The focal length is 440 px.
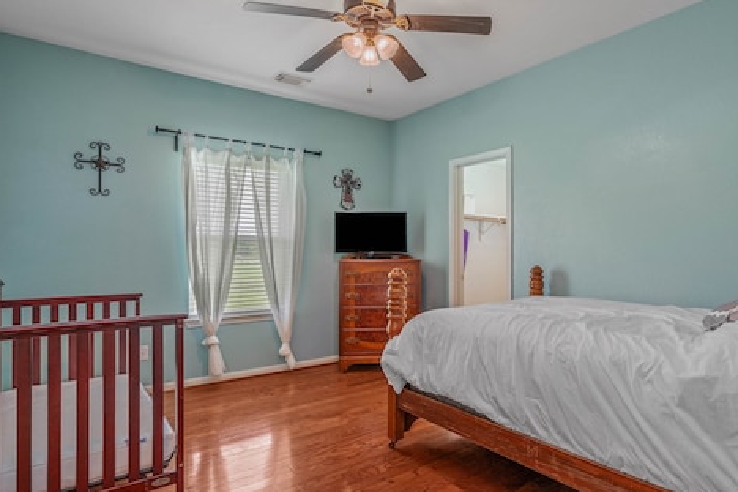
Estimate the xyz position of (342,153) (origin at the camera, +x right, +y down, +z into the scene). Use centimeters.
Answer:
(-26, -97, 483)

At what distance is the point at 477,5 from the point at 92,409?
3.08 m

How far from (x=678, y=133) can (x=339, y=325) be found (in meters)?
3.17

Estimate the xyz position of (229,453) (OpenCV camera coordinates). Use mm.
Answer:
(-791, 1196, 2533)

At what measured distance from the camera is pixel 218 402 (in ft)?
11.2

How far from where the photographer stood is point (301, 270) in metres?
4.54

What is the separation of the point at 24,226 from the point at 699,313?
4322mm

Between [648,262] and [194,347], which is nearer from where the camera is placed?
[648,262]

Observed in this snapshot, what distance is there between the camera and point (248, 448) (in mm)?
2586

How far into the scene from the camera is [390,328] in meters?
3.00

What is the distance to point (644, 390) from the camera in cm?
141

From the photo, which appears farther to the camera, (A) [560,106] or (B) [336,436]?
(A) [560,106]

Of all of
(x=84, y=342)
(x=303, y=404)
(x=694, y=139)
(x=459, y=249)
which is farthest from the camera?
(x=459, y=249)

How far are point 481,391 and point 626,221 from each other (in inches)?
70.4

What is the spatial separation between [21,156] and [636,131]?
14.1 ft

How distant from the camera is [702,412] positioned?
1269mm

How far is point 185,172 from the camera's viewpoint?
3873mm

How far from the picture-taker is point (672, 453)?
1339 millimetres

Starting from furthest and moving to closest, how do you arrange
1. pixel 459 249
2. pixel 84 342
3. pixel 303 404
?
pixel 459 249
pixel 303 404
pixel 84 342

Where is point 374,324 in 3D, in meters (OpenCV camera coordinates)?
(0.07, 0.78, 4.34)

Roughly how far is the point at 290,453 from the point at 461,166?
9.88ft

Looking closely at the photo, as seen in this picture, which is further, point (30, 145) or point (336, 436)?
point (30, 145)

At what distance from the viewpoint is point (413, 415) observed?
2.49m
